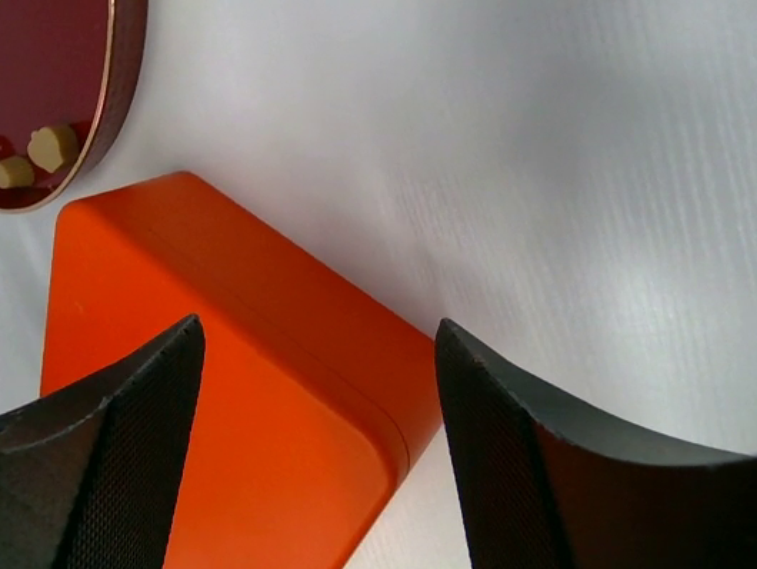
Q1. Give the lateral move that would center the gripper on the red tray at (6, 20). (in centimetres)
A1. Left by 18.2 centimeters.

Q2. How much does the wrist need to advance for the fingertips to be even with the red tray? (in centimetres)
A2. 22.5 centimeters.

